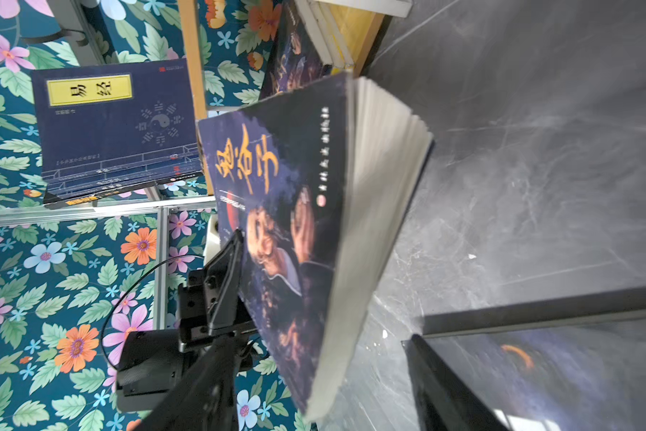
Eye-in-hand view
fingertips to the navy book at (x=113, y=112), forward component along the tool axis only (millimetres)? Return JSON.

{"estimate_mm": 269}

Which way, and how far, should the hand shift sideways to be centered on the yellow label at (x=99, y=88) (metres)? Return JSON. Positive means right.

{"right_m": -0.278}

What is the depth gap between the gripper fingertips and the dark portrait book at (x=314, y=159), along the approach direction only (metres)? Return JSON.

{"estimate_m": 0.041}

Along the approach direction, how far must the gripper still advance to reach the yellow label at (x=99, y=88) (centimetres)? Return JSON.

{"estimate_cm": 28.5}

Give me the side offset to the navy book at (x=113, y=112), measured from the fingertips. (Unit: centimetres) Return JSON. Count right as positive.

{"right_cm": -25.7}

